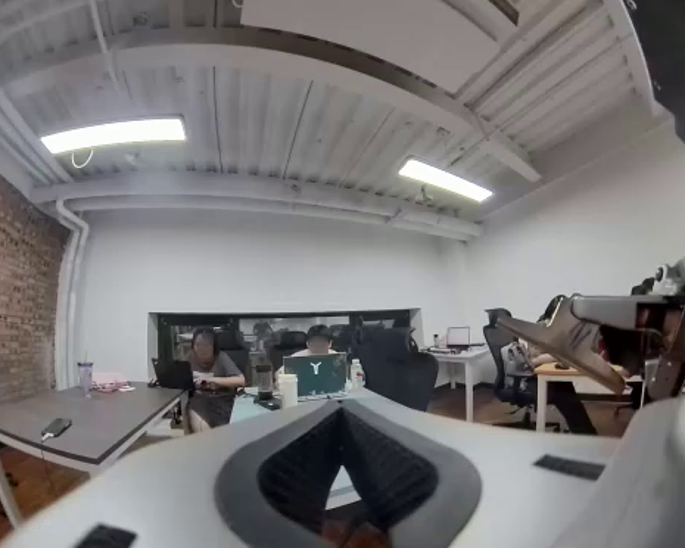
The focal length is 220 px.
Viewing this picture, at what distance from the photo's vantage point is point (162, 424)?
58.98 inches

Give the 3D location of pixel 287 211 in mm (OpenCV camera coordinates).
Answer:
(-524, -619, 2098)

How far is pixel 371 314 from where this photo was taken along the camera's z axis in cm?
287.6

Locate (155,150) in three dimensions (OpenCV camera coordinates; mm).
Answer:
(-1677, -1183, 1510)

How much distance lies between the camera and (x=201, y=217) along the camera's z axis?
2.118 meters

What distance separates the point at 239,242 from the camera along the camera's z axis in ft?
7.349

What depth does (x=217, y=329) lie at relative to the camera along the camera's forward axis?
2.098 m

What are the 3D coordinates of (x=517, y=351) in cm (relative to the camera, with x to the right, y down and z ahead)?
(141.5, 58.6, 148.8)

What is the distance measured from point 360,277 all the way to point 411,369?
1867 mm

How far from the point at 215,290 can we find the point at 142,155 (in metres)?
1.537

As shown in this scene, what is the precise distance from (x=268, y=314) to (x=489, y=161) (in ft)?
9.919

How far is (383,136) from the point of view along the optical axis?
6.235 ft

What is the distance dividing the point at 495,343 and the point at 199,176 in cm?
288.0

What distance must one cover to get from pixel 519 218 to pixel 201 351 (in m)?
3.734

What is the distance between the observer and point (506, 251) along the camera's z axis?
2644 millimetres

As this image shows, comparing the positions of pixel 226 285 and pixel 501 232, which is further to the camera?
pixel 501 232

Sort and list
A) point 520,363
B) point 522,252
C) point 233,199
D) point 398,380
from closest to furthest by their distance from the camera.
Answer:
point 398,380, point 520,363, point 233,199, point 522,252

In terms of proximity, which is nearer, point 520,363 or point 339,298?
point 520,363

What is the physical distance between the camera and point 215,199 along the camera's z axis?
1826 millimetres

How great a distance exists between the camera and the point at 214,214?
7.169 feet

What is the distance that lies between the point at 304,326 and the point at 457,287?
90.08 inches

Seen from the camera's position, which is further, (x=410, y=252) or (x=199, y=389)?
(x=410, y=252)

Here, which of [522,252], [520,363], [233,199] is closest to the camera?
[520,363]
